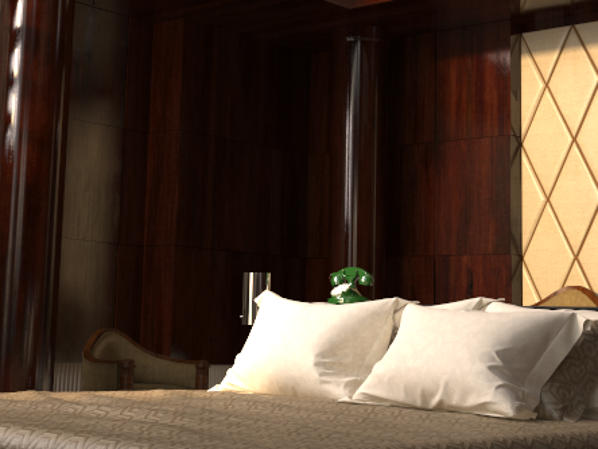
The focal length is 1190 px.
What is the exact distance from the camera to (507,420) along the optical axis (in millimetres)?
2740

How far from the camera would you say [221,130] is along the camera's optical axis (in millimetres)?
6486

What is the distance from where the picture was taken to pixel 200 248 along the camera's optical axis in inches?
249

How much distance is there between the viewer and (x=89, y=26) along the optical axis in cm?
611

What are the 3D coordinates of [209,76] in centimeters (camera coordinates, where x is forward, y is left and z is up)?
(643, 49, 80)

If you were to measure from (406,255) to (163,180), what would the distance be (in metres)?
1.37

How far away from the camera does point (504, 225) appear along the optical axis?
242 inches

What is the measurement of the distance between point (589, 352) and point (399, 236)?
3591 mm

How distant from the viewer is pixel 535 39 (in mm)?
6227

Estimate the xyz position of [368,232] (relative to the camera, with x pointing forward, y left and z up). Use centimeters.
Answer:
(633, -36, -4)

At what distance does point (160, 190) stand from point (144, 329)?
28.8 inches

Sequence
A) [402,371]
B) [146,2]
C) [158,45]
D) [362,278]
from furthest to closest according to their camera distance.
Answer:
[158,45], [146,2], [362,278], [402,371]

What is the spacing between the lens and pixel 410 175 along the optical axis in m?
6.56

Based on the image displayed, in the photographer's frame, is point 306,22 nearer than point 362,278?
No

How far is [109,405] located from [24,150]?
2.39 m

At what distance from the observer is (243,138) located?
6.62m

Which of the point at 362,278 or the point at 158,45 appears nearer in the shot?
the point at 362,278

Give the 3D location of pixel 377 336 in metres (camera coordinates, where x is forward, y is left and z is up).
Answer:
(3.23, -0.21, -0.30)

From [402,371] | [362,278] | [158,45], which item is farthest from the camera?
[158,45]

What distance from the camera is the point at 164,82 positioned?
6.35m

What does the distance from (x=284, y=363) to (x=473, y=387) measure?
0.60m

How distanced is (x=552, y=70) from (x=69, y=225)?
102 inches

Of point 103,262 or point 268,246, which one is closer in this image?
point 103,262
